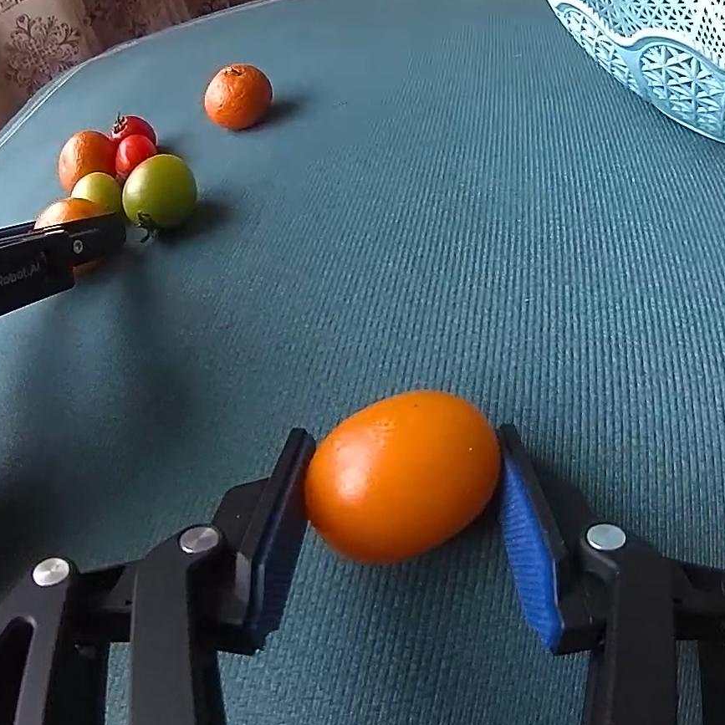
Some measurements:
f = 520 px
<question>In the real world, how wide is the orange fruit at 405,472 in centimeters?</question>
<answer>4.2</answer>
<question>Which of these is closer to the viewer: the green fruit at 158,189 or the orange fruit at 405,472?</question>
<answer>orange fruit</answer>
